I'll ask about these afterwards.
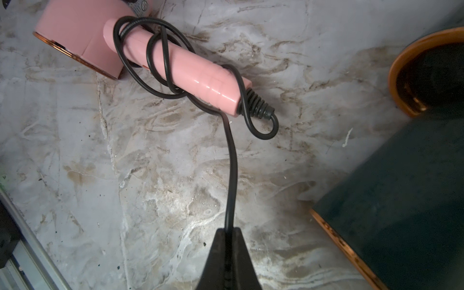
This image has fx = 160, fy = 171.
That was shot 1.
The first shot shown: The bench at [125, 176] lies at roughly 0.20 m from the camera.
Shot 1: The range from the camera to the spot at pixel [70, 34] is 0.17 m.
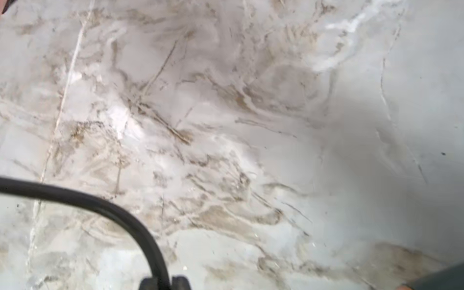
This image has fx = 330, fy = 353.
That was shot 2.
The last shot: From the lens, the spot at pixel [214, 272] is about 0.26 m away.
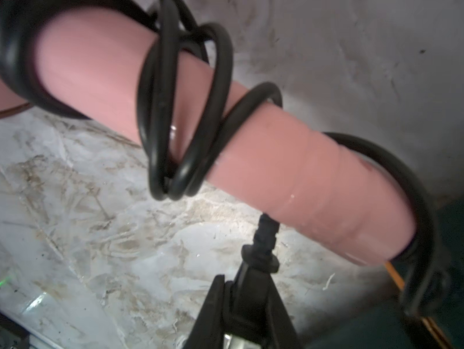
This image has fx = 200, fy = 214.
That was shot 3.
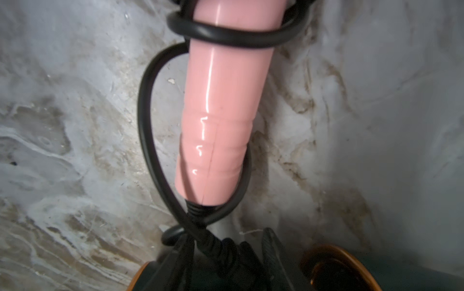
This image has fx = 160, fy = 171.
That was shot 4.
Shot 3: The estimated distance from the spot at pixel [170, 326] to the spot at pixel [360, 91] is 0.27 m.
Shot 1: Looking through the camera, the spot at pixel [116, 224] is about 0.20 m away.
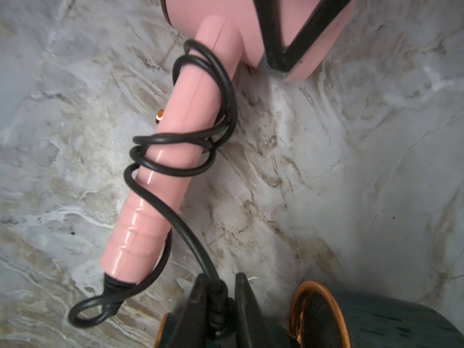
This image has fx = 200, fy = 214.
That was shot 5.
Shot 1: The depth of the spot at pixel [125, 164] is 0.20 m.
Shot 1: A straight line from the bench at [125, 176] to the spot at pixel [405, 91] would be 0.29 m long.
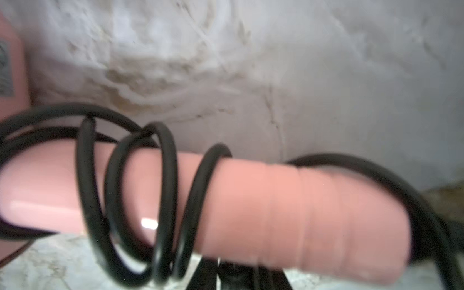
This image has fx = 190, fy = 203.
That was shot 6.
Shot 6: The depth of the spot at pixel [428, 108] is 0.07 m.
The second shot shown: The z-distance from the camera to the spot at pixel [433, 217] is 0.25 m.
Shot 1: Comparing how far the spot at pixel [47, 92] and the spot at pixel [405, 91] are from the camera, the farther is the spot at pixel [47, 92].
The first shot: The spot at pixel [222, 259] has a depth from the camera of 0.07 m.
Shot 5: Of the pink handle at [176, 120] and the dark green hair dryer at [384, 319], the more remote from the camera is the dark green hair dryer.
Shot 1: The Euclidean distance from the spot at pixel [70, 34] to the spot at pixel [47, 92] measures 0.15 m.
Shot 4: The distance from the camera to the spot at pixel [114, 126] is 0.10 m.
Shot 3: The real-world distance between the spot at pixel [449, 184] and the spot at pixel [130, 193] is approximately 0.23 m.
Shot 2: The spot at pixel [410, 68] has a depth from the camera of 0.29 m.
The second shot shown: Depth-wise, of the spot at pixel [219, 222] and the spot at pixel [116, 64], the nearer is the spot at pixel [219, 222].
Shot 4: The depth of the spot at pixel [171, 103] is 0.10 m.
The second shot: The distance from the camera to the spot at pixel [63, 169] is 0.33 m.
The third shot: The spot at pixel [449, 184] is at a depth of 0.11 m.
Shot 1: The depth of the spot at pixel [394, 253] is 0.07 m.
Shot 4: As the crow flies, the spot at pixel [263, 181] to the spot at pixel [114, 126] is 0.10 m.
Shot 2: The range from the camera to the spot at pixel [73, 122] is 0.35 m.
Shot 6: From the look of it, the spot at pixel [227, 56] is 0.09 m from the camera.
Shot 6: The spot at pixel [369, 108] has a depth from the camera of 0.08 m.
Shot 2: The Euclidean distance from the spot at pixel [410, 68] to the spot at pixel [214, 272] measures 0.22 m.
